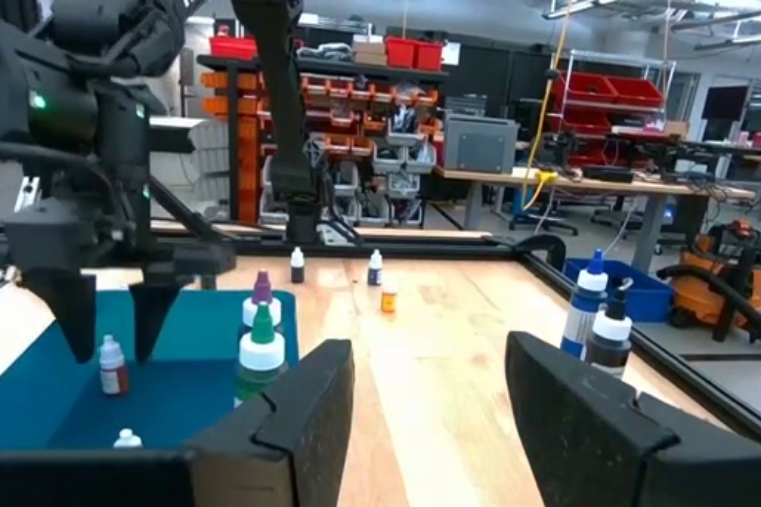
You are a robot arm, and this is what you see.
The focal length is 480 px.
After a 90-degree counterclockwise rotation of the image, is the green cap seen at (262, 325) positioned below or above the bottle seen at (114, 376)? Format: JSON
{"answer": "above"}

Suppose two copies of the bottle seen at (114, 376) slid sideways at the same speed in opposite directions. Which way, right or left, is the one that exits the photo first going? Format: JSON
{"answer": "left"}

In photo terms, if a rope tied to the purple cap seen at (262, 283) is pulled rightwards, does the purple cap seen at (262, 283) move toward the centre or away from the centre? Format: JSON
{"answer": "toward the centre"}

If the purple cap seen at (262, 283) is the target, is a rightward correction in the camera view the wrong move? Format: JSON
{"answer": "yes"}

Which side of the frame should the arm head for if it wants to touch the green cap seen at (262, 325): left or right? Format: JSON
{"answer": "left"}

